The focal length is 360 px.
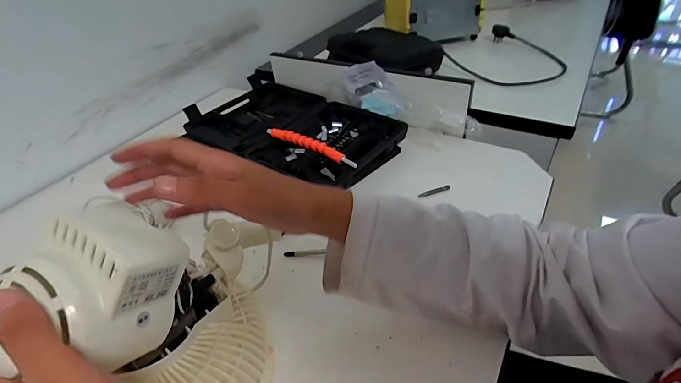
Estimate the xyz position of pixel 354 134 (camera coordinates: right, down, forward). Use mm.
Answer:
(22, -95, 593)

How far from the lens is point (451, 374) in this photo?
323mm

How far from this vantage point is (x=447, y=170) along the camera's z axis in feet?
1.79

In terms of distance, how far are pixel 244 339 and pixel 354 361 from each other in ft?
0.35

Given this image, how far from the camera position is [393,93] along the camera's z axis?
0.60 meters

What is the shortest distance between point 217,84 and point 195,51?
77 mm

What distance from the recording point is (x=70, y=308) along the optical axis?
196 mm

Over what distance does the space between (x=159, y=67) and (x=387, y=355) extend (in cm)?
67.7

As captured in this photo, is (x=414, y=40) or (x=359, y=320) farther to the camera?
(x=414, y=40)

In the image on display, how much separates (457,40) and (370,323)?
2.630ft

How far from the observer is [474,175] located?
1.774ft

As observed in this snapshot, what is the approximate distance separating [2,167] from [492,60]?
990 mm

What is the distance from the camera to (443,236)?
290mm

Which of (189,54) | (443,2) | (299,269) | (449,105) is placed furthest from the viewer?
(443,2)

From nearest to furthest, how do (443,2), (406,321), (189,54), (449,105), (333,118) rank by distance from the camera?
(406,321), (449,105), (333,118), (189,54), (443,2)

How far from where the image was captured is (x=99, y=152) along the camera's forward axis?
627 mm

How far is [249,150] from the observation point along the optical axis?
1.765ft

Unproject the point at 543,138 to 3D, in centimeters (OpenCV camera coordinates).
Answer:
(34.1, -8.9, 60.2)

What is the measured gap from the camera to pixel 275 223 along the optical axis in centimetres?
26.0

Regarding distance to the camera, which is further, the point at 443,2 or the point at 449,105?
the point at 443,2

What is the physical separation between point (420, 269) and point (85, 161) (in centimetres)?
60.3

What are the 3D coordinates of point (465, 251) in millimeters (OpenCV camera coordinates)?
(101, 48, 291)

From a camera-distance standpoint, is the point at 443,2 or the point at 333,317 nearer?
the point at 333,317
